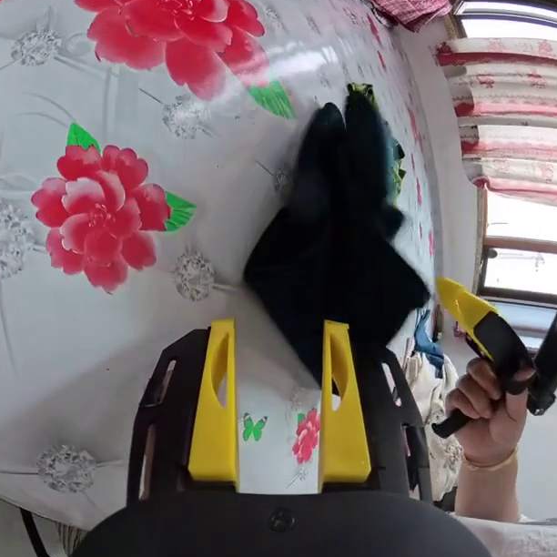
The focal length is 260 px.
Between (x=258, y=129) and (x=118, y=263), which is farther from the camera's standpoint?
(x=258, y=129)

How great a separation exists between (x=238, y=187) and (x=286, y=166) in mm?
73

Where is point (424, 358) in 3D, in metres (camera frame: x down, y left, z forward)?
(0.315, -0.615, 0.926)

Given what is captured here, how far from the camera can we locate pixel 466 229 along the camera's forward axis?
1.574 meters

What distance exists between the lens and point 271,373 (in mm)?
226

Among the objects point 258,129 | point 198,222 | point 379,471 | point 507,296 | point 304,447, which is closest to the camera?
point 379,471

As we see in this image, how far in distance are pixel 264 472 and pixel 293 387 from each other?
9.7cm

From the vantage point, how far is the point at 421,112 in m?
1.269

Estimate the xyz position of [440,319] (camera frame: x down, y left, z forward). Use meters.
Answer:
(0.355, -1.589, 2.171)

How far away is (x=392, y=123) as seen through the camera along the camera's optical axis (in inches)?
27.30

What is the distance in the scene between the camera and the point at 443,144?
133.0 cm

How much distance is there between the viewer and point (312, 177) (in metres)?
0.234

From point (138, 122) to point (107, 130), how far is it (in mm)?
21

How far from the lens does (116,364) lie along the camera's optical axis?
0.374 feet

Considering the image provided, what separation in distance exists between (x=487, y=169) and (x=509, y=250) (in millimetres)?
934

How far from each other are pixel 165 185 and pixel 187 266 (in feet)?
0.175

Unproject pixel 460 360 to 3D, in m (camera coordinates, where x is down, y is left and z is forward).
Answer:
(0.725, -1.746, 1.977)

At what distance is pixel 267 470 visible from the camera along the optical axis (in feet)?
0.702

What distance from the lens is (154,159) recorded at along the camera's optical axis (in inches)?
5.48

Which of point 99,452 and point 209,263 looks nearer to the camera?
point 99,452

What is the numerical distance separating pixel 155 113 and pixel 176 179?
4.8 cm

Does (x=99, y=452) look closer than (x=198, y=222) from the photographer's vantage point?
Yes

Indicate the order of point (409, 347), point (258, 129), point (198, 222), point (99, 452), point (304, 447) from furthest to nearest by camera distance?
point (409, 347), point (304, 447), point (258, 129), point (198, 222), point (99, 452)
